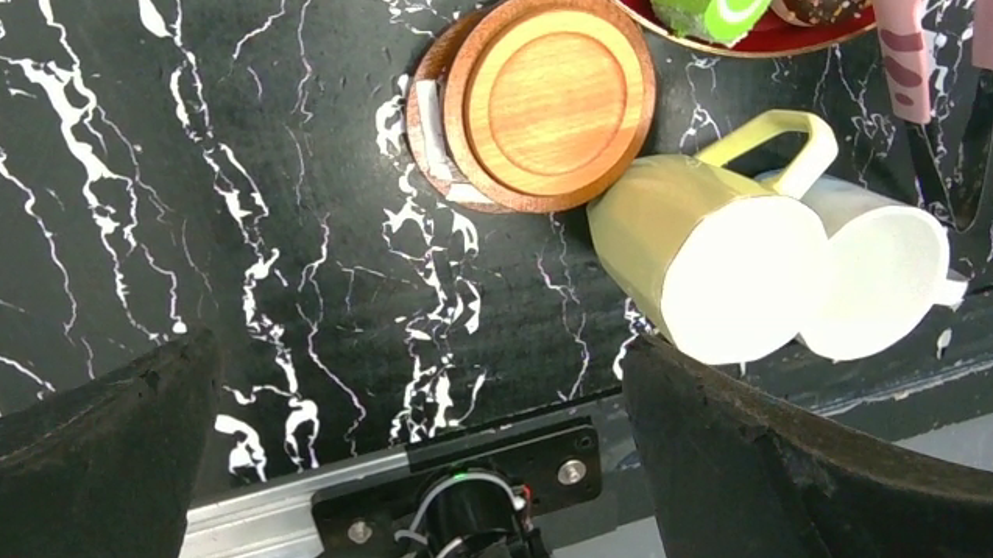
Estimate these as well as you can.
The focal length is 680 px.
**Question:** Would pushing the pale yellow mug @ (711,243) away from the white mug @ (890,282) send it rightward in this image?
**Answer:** no

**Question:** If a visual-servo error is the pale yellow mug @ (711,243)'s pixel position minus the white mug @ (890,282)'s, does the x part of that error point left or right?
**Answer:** left

